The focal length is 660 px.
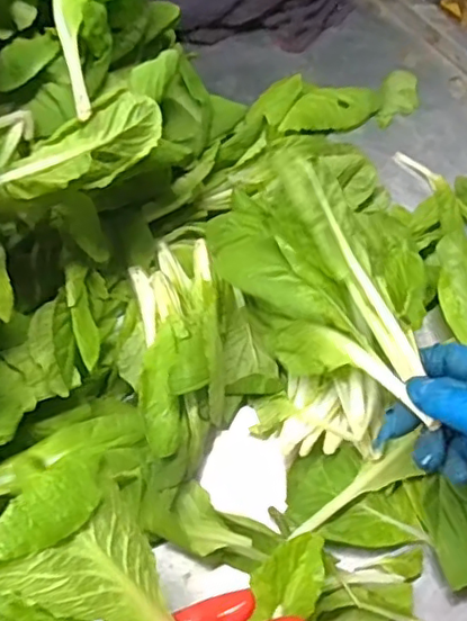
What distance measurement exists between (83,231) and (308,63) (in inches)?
12.58

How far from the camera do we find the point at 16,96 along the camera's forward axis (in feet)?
1.336

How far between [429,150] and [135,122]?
0.978ft

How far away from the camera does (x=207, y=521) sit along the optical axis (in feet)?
1.430

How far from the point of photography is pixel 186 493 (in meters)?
0.445

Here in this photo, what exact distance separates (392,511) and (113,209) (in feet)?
0.958

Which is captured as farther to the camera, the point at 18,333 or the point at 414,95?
the point at 414,95

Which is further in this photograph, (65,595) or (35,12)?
(35,12)

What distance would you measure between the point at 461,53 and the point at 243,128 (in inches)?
9.73

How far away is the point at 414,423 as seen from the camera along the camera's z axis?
0.393m

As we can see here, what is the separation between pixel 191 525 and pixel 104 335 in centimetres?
14.4

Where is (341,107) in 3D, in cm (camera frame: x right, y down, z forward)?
(9.7, -18.1, 58.8)

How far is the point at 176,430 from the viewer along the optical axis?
427 millimetres

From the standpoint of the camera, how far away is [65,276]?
440mm

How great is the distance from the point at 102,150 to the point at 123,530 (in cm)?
21.7

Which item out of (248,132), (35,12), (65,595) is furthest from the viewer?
(248,132)

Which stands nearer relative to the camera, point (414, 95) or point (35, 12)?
point (35, 12)

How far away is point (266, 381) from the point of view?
1.557 feet

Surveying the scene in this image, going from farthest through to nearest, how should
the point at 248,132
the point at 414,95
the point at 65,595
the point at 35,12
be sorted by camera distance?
the point at 414,95, the point at 248,132, the point at 35,12, the point at 65,595

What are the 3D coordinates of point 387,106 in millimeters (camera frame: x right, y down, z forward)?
(143, -189, 608)

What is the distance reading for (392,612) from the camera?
416 mm

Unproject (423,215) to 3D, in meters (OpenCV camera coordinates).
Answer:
(0.159, -0.080, 0.548)

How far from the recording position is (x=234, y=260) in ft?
1.500
